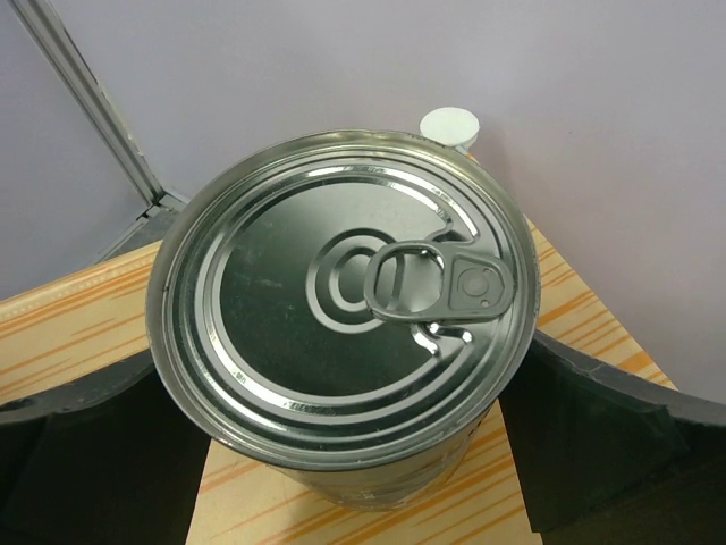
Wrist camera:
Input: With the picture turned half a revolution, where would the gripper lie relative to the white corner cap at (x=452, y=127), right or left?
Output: right
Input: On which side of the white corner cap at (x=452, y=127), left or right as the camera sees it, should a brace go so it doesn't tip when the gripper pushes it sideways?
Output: right
